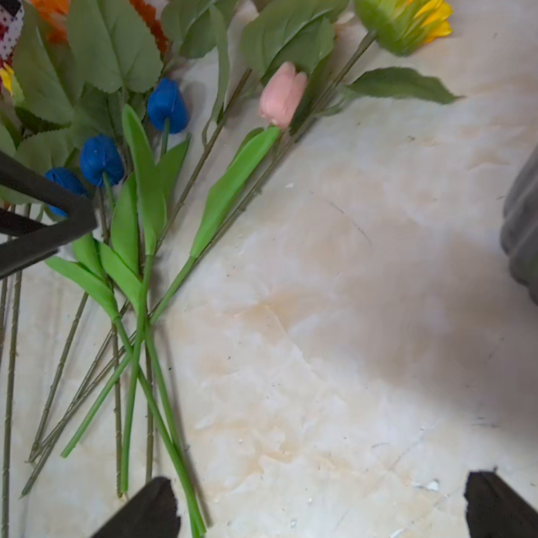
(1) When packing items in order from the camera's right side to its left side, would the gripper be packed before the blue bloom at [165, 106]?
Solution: Yes
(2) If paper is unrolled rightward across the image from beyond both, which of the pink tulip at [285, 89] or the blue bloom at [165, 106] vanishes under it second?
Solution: The pink tulip
